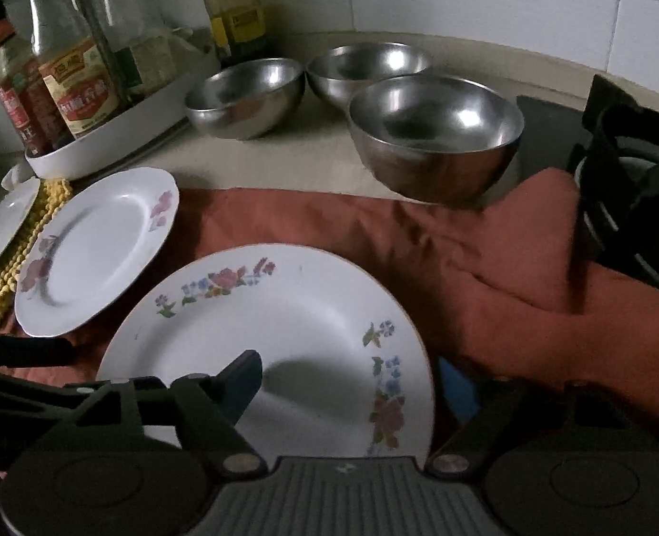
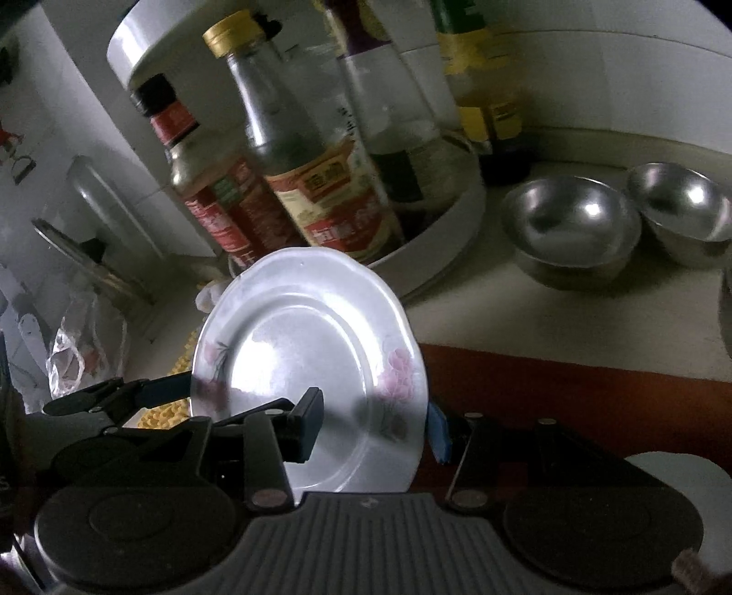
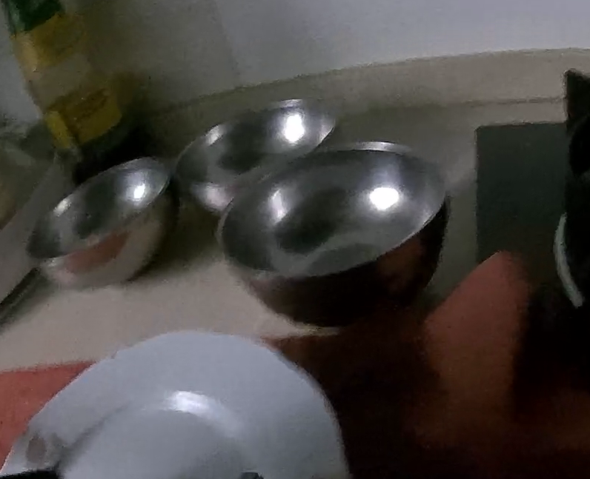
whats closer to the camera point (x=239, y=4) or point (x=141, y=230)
Point (x=141, y=230)

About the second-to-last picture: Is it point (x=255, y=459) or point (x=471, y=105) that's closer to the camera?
Point (x=255, y=459)

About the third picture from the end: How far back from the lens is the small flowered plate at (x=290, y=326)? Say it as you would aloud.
Seven inches

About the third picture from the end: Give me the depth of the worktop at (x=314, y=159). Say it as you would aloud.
Eleven inches

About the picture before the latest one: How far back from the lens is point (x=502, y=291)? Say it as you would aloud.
Ten inches

